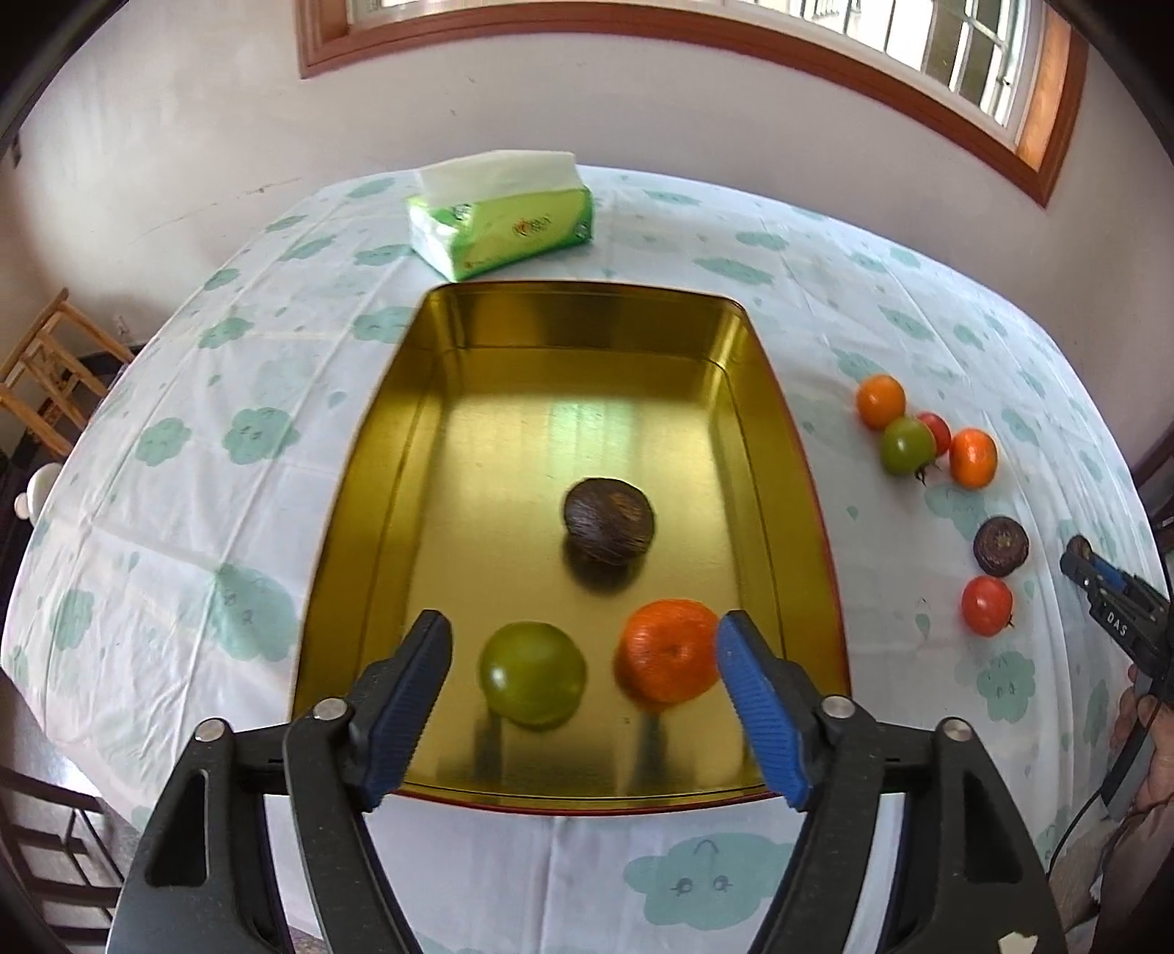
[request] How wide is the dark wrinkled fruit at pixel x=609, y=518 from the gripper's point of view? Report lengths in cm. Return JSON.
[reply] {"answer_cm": 3.7}
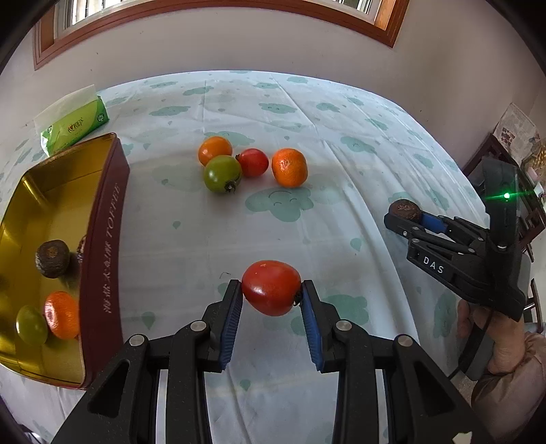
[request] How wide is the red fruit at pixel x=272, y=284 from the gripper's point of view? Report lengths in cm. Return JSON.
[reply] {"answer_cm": 3.1}
